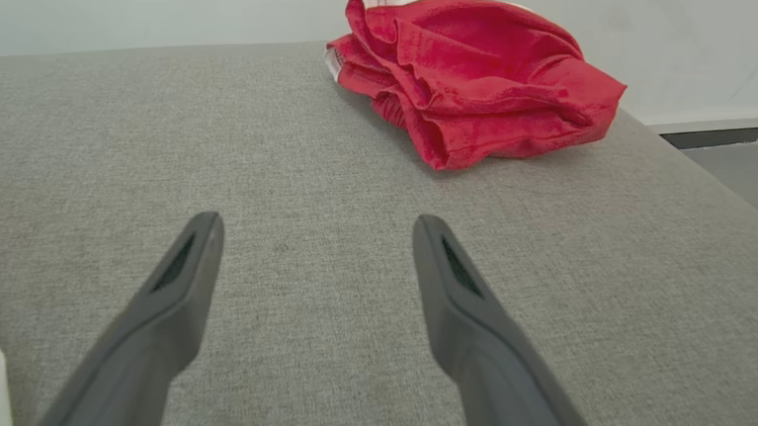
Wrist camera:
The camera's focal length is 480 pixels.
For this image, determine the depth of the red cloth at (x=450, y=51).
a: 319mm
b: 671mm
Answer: a
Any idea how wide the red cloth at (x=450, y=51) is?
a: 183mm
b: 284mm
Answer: a
